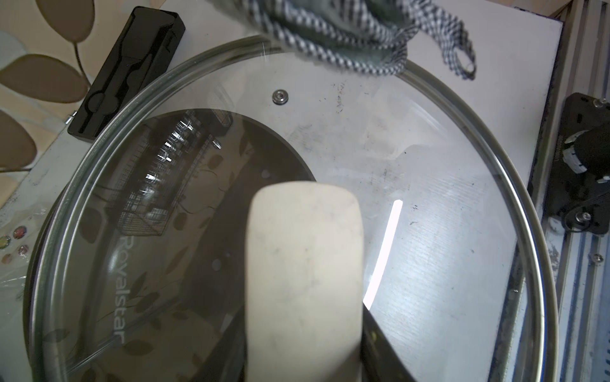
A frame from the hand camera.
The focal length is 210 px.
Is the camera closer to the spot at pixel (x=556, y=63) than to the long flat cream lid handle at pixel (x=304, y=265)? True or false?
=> False
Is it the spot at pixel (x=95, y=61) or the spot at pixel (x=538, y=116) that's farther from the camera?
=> The spot at pixel (x=95, y=61)
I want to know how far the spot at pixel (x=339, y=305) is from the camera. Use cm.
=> 7.1 centimetres
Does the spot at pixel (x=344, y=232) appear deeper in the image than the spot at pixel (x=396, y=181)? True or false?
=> False
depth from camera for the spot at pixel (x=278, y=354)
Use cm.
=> 6.9 centimetres
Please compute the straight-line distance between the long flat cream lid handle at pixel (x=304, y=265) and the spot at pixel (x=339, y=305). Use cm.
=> 1.7 centimetres
